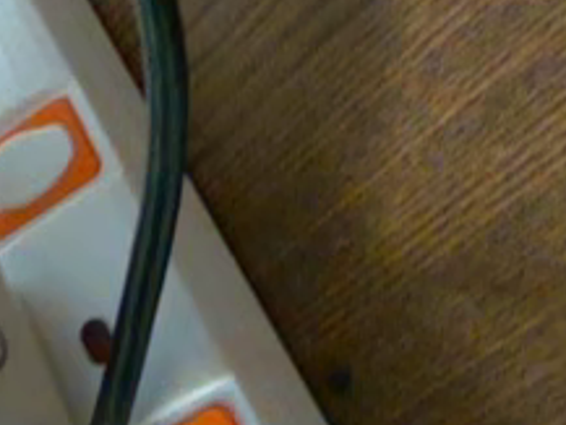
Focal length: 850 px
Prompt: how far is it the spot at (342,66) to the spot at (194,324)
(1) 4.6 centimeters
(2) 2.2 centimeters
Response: (1) 4.6 centimeters

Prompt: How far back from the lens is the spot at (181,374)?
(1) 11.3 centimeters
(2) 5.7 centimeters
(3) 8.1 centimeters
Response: (1) 11.3 centimeters

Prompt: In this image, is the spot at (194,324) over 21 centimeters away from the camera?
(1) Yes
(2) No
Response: (2) No

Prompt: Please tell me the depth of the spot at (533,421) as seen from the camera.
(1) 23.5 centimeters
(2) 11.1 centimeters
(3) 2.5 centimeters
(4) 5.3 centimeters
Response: (2) 11.1 centimeters

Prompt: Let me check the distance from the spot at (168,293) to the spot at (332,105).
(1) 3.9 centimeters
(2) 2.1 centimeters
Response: (1) 3.9 centimeters

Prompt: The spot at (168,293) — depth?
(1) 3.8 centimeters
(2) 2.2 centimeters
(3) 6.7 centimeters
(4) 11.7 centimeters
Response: (4) 11.7 centimeters

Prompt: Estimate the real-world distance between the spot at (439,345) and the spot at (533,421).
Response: 1.6 centimeters

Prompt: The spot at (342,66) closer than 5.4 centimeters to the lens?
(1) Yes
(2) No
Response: (2) No

